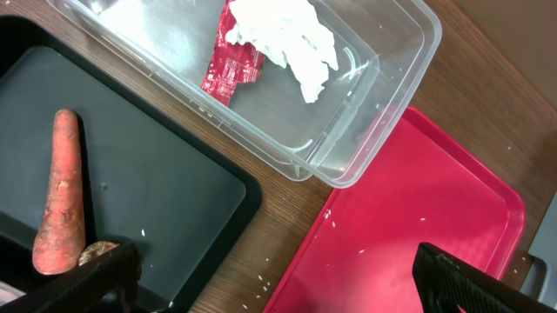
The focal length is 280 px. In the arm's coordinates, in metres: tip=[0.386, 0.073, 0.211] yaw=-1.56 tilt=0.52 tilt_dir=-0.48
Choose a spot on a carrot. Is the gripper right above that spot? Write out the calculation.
Carrot: pixel (58, 246)
Spot straight below the gripper: (224, 187)
Error right in the image ≈ -0.141 m
Error up in the image ≈ -0.044 m
Image right, in the arm's axes = (cos(yaw), sin(yaw)) = (cos(-1.56), sin(-1.56)) = (0.011, -1.000)
Image up, in the arm's axes = (-sin(yaw), cos(yaw)) = (1.000, 0.011)
Move = error right · image right + error up · image up = -0.141 · (0.011, -1.000) + (-0.044) · (1.000, 0.011) = (-0.046, 0.141) m
New position = tip + move = (0.386, 0.073) + (-0.046, 0.141) = (0.340, 0.214) m
Distance to move = √((-0.046)² + 0.141²) = 0.148 m
Lined up (within 0.02 m)? 0.148 ≥ 0.02, so no
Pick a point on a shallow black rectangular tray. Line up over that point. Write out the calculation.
Shallow black rectangular tray: pixel (167, 191)
Spot straight below the gripper: (224, 187)
Error right in the image ≈ -0.058 m
Error up in the image ≈ -0.003 m
Image right, in the arm's axes = (cos(yaw), sin(yaw)) = (cos(-1.56), sin(-1.56)) = (0.011, -1.000)
Image up, in the arm's axes = (-sin(yaw), cos(yaw)) = (1.000, 0.011)
Move = error right · image right + error up · image up = -0.058 · (0.011, -1.000) + (-0.003) · (1.000, 0.011) = (-0.004, 0.058) m
New position = tip + move = (0.386, 0.073) + (-0.004, 0.058) = (0.382, 0.131) m
Distance to move = √((-0.004)² + 0.058²) = 0.058 m
Lined up already (within 0.02 m)? 0.058 ≥ 0.02, so no
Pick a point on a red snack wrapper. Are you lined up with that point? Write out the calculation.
Red snack wrapper: pixel (237, 60)
Spot straight below the gripper: (224, 187)
Error right in the image ≈ 0.009 m
Error up in the image ≈ 0.132 m
Image right, in the arm's axes = (cos(yaw), sin(yaw)) = (cos(-1.56), sin(-1.56)) = (0.011, -1.000)
Image up, in the arm's axes = (-sin(yaw), cos(yaw)) = (1.000, 0.011)
Move = error right · image right + error up · image up = 0.009 · (0.011, -1.000) + 0.132 · (1.000, 0.011) = (0.132, -0.008) m
New position = tip + move = (0.386, 0.073) + (0.132, -0.008) = (0.518, 0.065) m
Distance to move = √(0.132² + (-0.008)²) = 0.132 m
Lined up (within 0.02 m)? 0.132 ≥ 0.02, so no
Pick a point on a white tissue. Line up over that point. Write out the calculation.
White tissue: pixel (277, 23)
Spot straight below the gripper: (224, 187)
Error right in the image ≈ 0.046 m
Error up in the image ≈ 0.167 m
Image right, in the arm's axes = (cos(yaw), sin(yaw)) = (cos(-1.56), sin(-1.56)) = (0.011, -1.000)
Image up, in the arm's axes = (-sin(yaw), cos(yaw)) = (1.000, 0.011)
Move = error right · image right + error up · image up = 0.046 · (0.011, -1.000) + 0.167 · (1.000, 0.011) = (0.168, -0.044) m
New position = tip + move = (0.386, 0.073) + (0.168, -0.044) = (0.554, 0.029) m
Distance to move = √(0.168² + (-0.044)²) = 0.174 m
Lined up already (within 0.02 m)? 0.174 ≥ 0.02, so no
